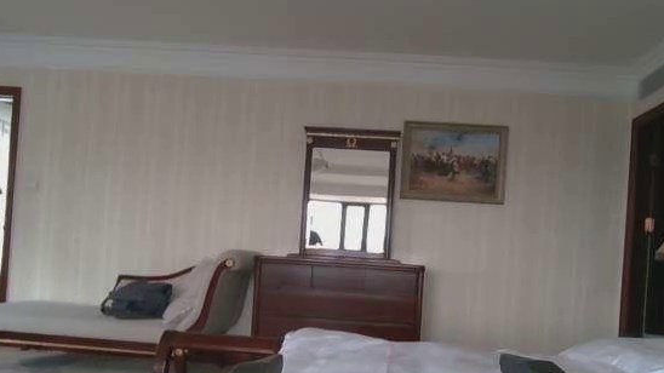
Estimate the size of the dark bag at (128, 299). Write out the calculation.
True span ≈ 46.7 cm
Edges: (104, 299), (170, 299)
Span in the image = 170 - 104 = 66 px
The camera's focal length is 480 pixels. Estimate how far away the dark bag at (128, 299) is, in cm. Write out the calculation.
Depth = focal length × true span / span in the image = 480 × 46.7 / 66 = 339.6 cm
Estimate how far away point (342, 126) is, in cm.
372.8
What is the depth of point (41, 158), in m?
3.783
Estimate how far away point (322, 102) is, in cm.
373.2
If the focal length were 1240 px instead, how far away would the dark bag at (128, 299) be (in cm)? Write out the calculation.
Depth = focal length × true span / span in the image = 1240 × 46.7 / 66 = 877.4 cm
